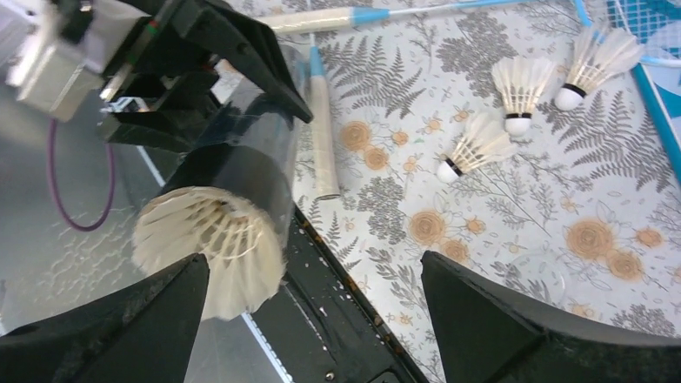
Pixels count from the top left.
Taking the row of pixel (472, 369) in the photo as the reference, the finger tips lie above it.
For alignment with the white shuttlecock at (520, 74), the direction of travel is right.
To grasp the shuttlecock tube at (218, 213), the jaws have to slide left.
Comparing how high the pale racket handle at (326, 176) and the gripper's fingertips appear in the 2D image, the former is higher.
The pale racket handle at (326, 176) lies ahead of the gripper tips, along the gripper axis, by 248 millimeters.
